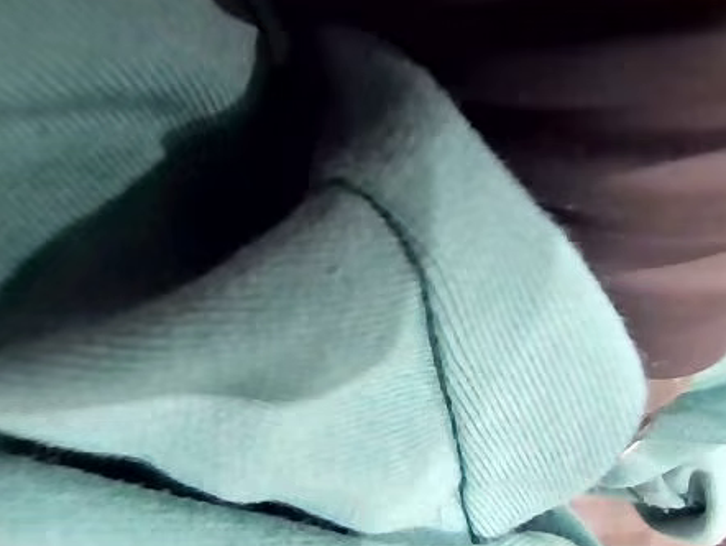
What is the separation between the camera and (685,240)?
6.8 cm

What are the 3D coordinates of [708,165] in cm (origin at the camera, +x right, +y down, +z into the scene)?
(4.0, -1.2, 6.1)

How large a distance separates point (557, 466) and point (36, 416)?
6.1cm

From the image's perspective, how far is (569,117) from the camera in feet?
0.194

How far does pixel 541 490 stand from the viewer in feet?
0.221

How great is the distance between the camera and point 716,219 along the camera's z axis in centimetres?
6.6

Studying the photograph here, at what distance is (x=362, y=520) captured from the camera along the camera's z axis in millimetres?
63

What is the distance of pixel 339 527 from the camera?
66mm

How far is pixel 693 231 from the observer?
0.219ft

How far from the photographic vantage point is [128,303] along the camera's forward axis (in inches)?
2.02

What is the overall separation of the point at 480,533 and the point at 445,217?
4.8cm

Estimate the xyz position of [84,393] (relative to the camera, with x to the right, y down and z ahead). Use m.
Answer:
(-0.028, 0.012, 0.048)

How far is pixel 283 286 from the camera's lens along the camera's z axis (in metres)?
0.051

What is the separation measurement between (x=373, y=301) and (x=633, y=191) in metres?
0.035

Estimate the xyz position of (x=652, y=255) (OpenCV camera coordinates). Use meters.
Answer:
(0.039, -0.002, 0.070)

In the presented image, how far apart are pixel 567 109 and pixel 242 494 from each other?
58mm

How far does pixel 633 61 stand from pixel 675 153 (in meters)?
0.013
